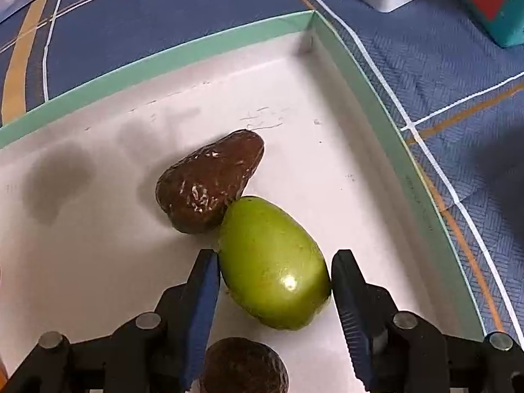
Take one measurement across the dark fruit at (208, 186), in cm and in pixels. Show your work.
Physical size ~ 5.3 cm
Edges: (166, 215), (264, 149)
Size in pixels = sqrt((264 - 166)**2 + (215 - 149)**2) = 118 px
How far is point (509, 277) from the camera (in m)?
0.130
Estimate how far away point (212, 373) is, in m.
0.102
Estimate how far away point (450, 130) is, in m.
0.162
